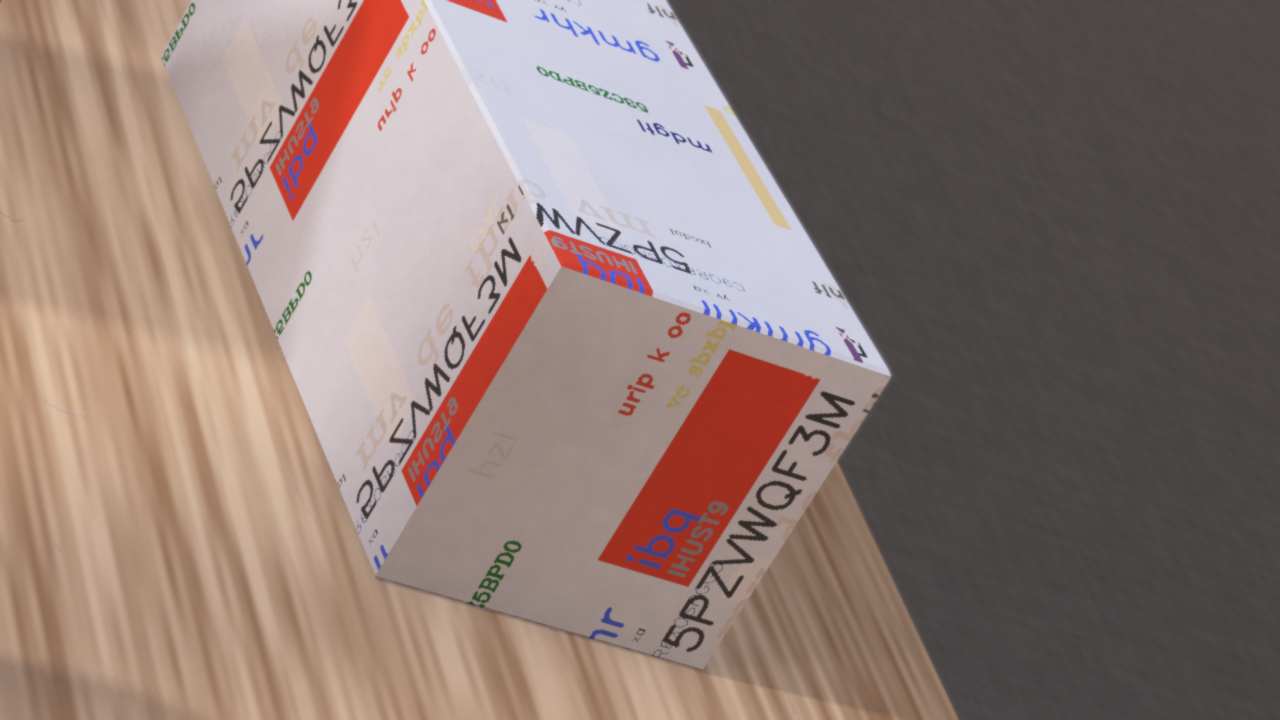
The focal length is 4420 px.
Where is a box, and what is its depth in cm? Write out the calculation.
Location: (531, 299)
Edge pixels: (301, 394), (783, 195)
Size in pixels = √((783 - 301)² + (394 - 195)²) = 521 px
Real size ≈ 10.1 cm
Distance from the camera = focal length × real size / size in pixels = 4420 × 10.1 / 521 = 85.7 cm
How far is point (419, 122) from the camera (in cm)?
83.6
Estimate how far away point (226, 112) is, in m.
0.911
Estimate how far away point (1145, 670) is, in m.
2.744
